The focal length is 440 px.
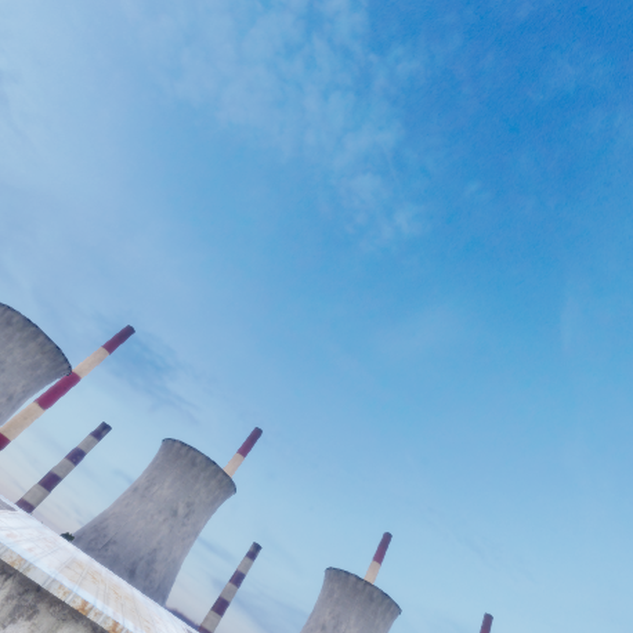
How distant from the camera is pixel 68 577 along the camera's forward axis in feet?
30.1

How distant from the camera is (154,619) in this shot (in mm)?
11357

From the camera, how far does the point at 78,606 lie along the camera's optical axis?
803 cm

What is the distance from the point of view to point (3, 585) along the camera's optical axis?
8.08 metres

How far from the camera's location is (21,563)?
801cm

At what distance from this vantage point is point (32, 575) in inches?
314

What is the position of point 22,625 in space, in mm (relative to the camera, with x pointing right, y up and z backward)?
(-5146, -5524, -7918)

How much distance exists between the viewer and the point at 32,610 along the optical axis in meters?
8.06

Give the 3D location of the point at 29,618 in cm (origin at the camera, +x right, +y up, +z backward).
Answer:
(-507, -546, -800)

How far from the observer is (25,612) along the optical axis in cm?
801

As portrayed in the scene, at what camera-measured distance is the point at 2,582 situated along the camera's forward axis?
8085mm

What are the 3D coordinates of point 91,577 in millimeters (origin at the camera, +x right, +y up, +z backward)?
(-5613, -6675, -11273)
